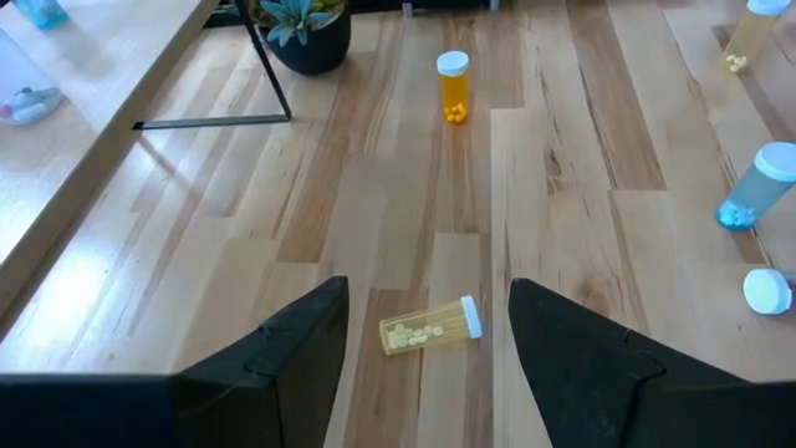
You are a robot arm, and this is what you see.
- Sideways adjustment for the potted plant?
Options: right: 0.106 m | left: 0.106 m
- left: 0.106 m
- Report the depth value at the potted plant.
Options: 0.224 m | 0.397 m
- 0.397 m
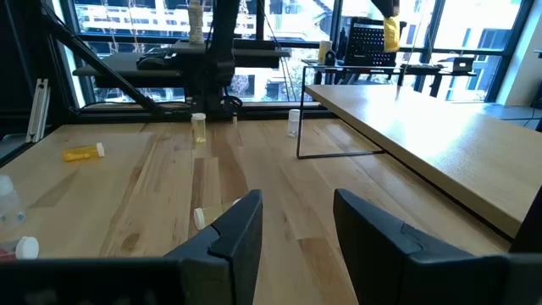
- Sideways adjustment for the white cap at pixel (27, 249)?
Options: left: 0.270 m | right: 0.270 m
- left: 0.270 m
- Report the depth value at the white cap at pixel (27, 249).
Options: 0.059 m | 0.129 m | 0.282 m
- 0.282 m
